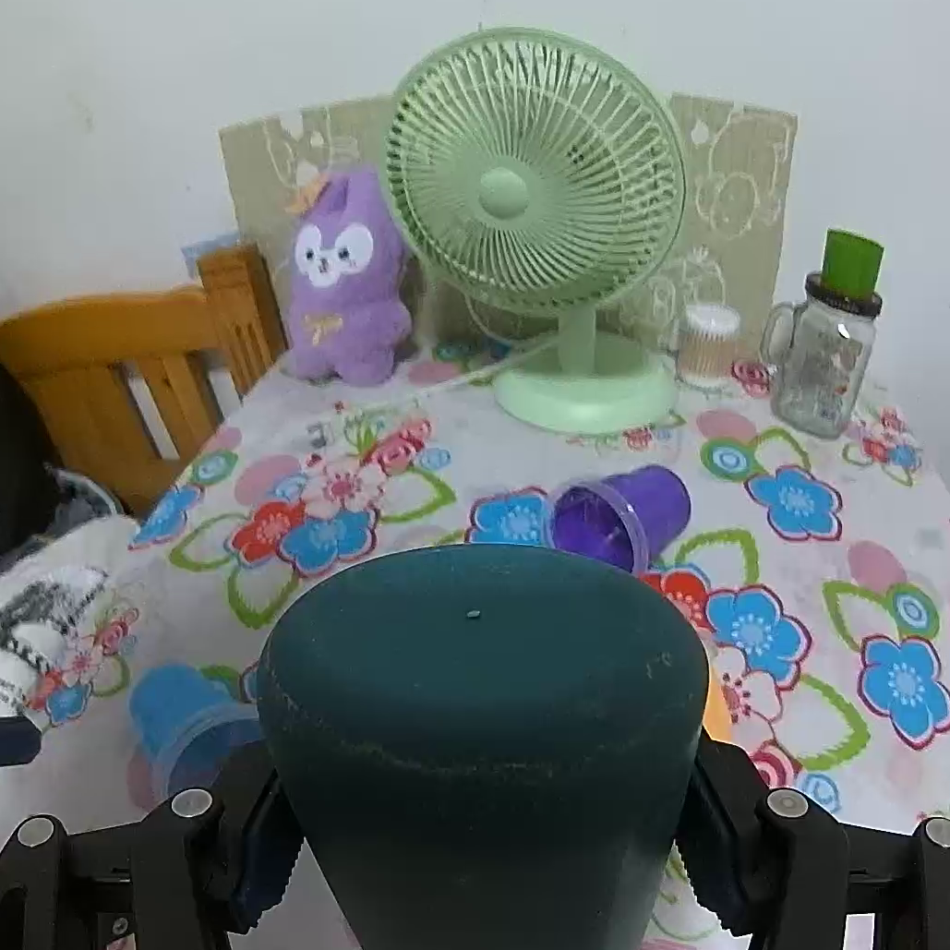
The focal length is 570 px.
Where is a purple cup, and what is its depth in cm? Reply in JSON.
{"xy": [635, 523], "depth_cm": 30.5}
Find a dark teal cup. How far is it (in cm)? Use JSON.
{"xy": [482, 723], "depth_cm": 6.2}
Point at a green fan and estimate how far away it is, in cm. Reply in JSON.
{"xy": [533, 165], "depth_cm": 28.6}
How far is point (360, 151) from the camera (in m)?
0.472
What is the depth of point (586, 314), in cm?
46.2
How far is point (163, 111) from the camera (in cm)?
42.9
